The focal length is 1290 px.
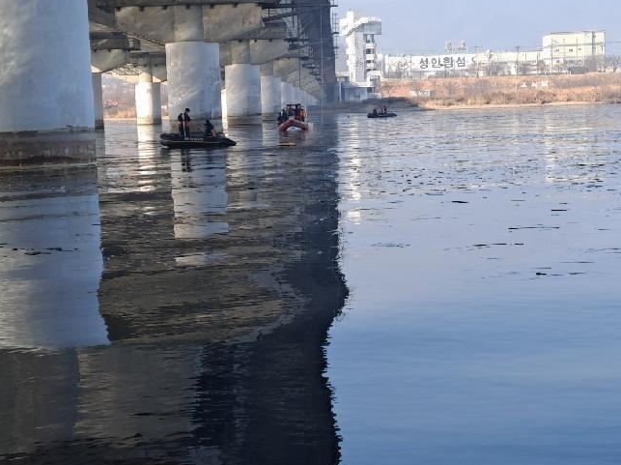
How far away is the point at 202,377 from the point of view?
8.40 metres

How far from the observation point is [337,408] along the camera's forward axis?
294 inches

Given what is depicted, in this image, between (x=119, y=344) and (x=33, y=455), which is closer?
(x=33, y=455)

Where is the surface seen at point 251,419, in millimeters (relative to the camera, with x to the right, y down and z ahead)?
(-329, 1041, 7212)

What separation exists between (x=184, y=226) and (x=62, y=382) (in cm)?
1125

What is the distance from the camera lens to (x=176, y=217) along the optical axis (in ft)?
69.2

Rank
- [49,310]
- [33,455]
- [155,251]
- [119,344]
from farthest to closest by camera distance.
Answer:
[155,251]
[49,310]
[119,344]
[33,455]

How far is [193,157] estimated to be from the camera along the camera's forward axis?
4626 cm

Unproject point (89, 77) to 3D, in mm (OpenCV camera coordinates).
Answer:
(-6038, -4219, 35192)

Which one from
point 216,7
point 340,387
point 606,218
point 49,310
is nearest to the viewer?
point 340,387

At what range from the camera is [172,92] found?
224 ft

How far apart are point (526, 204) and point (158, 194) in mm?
8389

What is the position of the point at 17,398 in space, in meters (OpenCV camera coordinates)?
(-1.78, 1.01, 7.85)

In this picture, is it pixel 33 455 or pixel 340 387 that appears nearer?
pixel 33 455

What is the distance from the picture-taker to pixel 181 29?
215ft

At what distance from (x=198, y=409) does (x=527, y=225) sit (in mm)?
11598

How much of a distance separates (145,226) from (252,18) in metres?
46.6

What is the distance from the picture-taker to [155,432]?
6935 mm

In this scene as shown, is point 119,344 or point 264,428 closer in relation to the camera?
point 264,428

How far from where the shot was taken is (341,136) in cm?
6638

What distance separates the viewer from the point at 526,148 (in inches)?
1739

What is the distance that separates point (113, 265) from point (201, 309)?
3.79 metres

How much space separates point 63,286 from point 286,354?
4.69 meters
